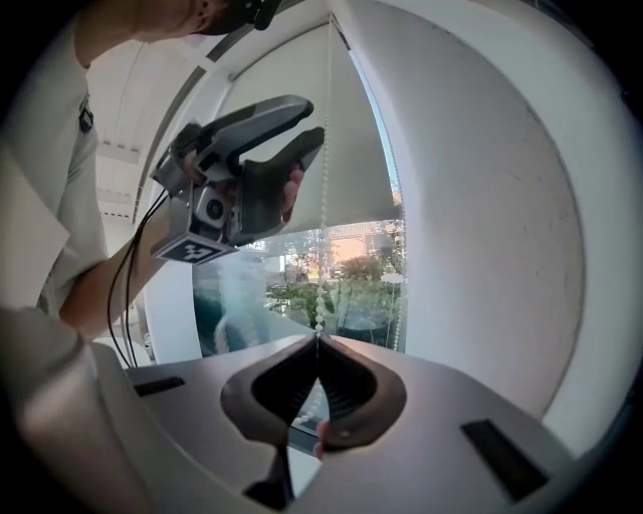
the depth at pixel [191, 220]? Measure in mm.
About 94 mm.
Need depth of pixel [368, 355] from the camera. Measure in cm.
About 7.4 cm.
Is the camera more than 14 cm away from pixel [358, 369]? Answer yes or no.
No.
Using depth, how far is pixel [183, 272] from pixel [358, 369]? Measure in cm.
About 74.4 cm.
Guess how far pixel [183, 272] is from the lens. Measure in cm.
About 50.6 cm.
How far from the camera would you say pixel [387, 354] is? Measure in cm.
About 7.4 cm.
